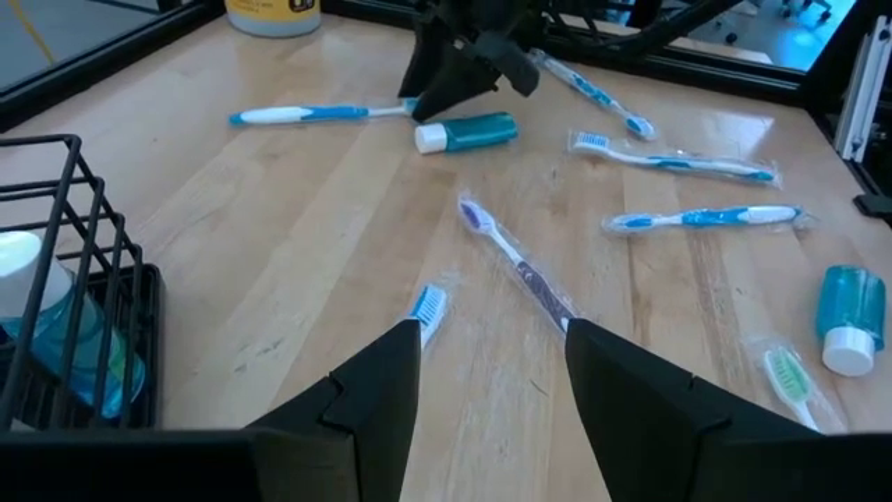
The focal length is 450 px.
1. Distance from the jaw tips to the toothbrush near (639, 126) along the approach axis in centimeters?
36.6
2. Sideways, where's the small blue bottle near (453, 134) compared to the fingertips in centimeters? Use signs: + is right.
-0.8
3. Should the jaws be shifted right to match up with the toothbrush near (639, 126)? True or false?
true
4. is the white cap near (850, 347) on the gripper's right side
True or false?
true
5. Estimate how far from the lens the white cap near (850, 347) is. Give it in centimeters.
26.2
6. To point directly at the toothbrush near (639, 126), which way does the arm need to shift in the wrist camera view, upward or downward?
up
